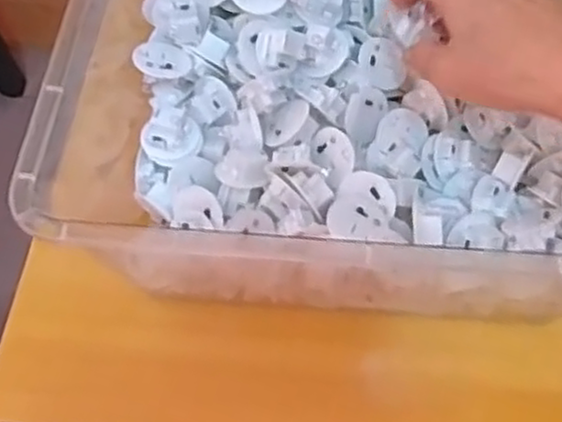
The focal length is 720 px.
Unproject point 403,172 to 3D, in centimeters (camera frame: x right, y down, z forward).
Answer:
(6.9, -2.2, 40.1)

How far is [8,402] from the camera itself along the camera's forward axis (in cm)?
40.6

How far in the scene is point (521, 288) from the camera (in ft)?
1.196

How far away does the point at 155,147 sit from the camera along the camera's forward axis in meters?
0.413

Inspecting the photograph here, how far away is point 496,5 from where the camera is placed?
1.018 feet

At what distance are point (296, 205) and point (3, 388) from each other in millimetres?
187

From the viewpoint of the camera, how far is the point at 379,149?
1.322 feet

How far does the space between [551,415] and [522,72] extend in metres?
0.215

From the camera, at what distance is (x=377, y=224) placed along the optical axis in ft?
1.248

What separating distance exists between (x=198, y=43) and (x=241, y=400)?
206 mm

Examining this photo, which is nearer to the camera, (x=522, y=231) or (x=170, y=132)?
(x=522, y=231)

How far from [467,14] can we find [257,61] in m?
0.130

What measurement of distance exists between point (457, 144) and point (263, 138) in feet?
0.368

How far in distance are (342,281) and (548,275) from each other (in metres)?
0.104

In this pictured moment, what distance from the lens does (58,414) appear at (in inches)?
15.67

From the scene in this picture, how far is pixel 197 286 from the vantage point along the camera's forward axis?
1.359ft

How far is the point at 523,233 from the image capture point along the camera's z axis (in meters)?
0.368

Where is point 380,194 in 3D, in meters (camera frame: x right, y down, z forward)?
(0.054, -0.009, 0.385)

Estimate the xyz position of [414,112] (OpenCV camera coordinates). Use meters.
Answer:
(0.079, -0.058, 0.416)
